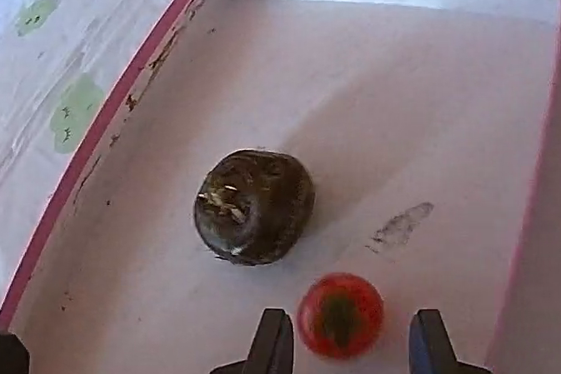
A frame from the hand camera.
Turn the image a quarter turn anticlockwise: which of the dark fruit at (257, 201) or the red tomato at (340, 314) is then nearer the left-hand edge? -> The dark fruit
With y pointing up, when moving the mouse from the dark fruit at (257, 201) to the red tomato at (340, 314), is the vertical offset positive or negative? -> Negative
